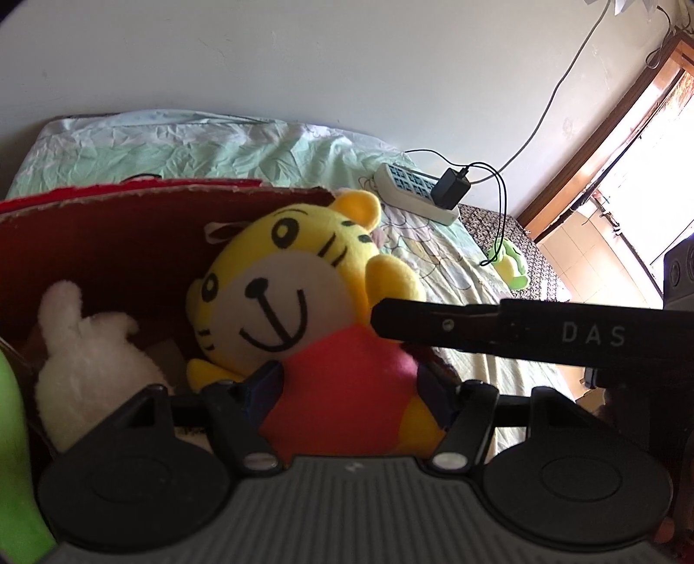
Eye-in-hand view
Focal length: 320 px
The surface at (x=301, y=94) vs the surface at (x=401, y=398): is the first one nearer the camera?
no
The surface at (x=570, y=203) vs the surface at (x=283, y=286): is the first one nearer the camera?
no
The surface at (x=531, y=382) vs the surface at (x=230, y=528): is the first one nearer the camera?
no
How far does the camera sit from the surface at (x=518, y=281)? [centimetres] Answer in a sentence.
I'd estimate 82.5 centimeters.
